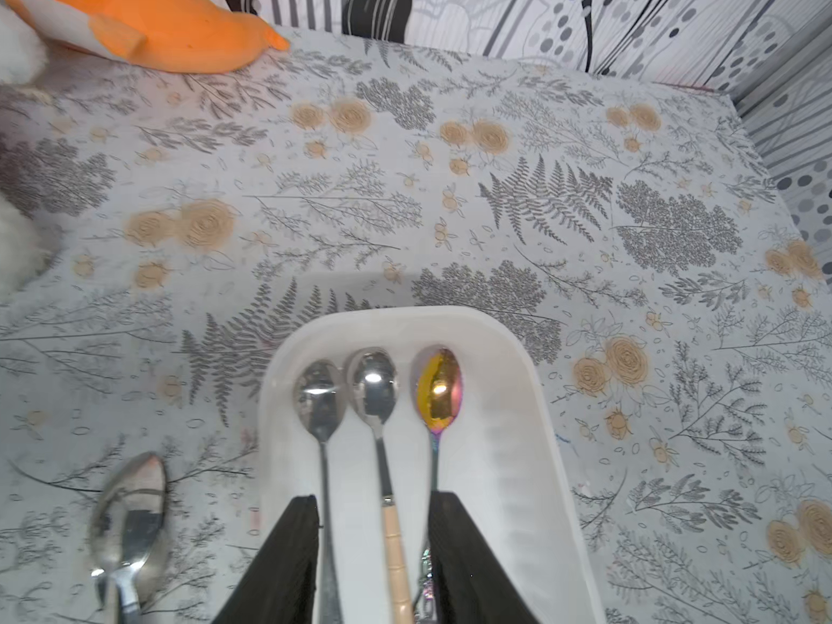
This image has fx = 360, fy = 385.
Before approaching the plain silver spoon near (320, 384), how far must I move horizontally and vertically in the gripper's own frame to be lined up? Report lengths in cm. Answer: left: 3.1 cm, down: 6.1 cm
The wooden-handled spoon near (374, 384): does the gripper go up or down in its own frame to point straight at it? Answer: down
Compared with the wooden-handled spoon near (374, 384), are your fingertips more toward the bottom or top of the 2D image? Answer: bottom
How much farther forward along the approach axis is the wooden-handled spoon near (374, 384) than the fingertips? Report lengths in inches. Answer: roughly 5.2 in
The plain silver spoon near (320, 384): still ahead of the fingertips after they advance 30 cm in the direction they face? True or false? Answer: false
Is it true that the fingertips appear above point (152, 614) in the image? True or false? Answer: true
